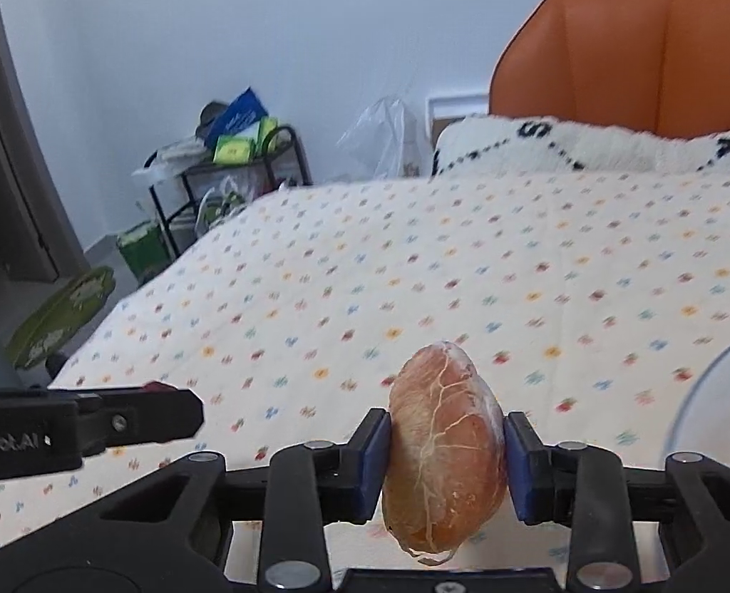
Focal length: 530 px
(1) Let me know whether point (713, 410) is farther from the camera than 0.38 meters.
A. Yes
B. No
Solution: B
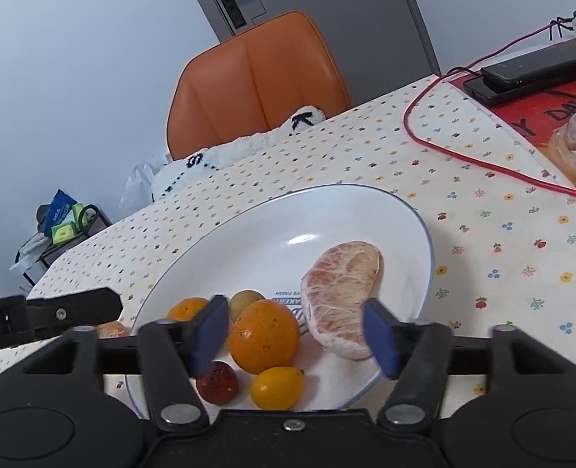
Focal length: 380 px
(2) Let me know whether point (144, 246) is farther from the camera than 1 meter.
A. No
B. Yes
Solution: A
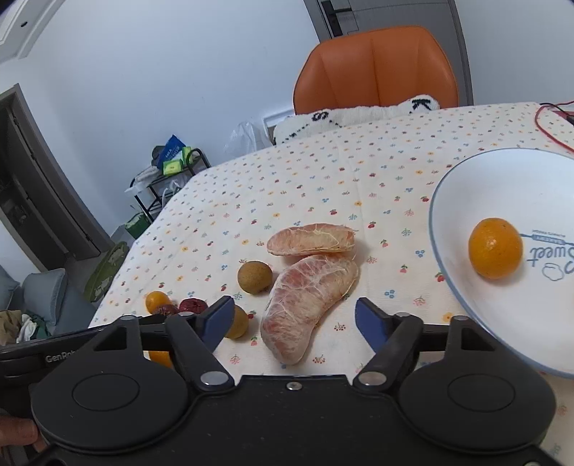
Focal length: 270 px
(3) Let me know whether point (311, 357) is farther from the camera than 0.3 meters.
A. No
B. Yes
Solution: A
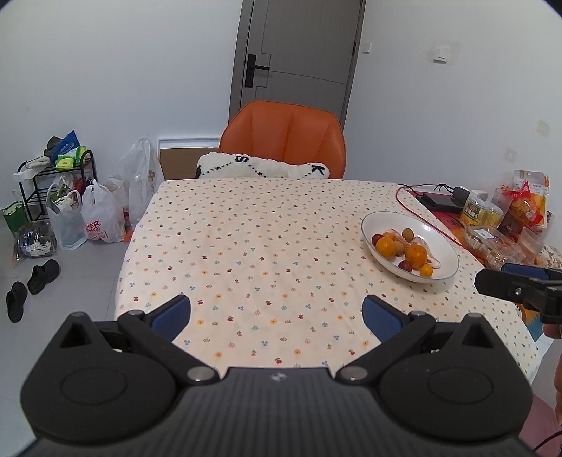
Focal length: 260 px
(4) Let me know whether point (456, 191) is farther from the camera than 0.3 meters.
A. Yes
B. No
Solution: A
